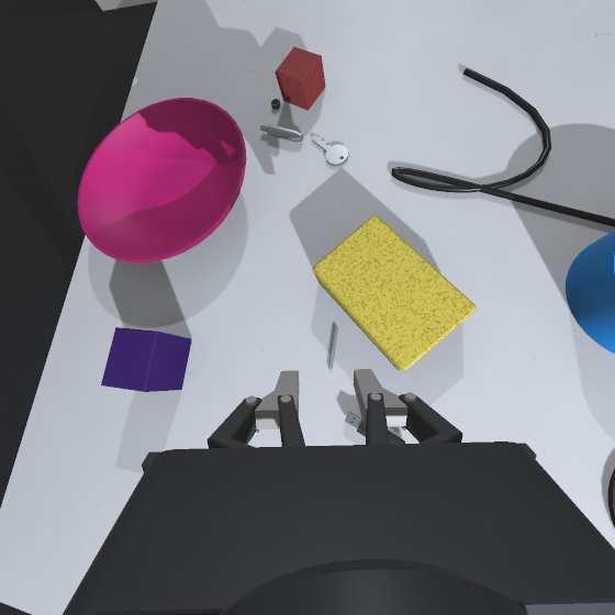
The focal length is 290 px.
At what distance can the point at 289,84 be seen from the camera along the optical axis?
12.03 inches

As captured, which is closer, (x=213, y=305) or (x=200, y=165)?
(x=213, y=305)

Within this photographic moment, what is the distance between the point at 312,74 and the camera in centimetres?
29.9

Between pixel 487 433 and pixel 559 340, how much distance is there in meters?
0.091

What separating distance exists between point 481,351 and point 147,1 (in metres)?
2.263

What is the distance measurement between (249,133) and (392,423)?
0.341m

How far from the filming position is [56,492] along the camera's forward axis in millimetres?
278

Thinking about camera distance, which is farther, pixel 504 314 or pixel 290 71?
pixel 290 71

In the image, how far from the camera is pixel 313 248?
0.285 m

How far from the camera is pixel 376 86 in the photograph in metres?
0.316

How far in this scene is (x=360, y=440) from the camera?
0.777ft

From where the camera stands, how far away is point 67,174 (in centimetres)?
133.1

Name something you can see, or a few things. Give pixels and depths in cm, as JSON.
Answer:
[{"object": "plug", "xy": [282, 133], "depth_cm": 31.3}, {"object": "sponge", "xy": [392, 292], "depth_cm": 22.5}, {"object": "key", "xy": [333, 152], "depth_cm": 30.3}, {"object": "bowl", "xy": [161, 180], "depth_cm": 33.8}, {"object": "block", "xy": [146, 360], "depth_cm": 23.5}]

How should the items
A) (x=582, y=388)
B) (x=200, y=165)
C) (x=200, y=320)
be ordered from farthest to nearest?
(x=200, y=165) > (x=200, y=320) > (x=582, y=388)

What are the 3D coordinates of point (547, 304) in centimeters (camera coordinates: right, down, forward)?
(19.2, -0.2, 23.4)

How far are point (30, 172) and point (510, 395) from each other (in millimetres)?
1999

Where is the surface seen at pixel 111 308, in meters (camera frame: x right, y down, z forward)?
(-0.212, 0.001, 0.315)

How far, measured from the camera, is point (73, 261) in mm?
1202
